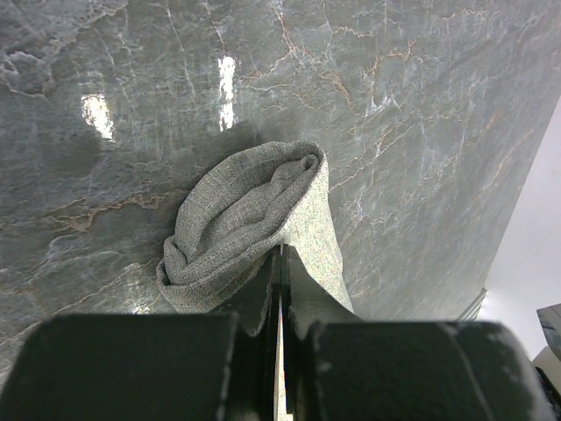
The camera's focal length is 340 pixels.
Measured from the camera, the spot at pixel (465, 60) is 10 inches away.
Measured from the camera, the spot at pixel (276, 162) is 6 inches away.
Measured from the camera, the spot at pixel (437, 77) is 9 inches away.
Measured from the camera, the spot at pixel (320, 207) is 6 inches away.
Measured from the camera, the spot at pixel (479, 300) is 27 inches away.
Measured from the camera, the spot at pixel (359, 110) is 7 inches away.
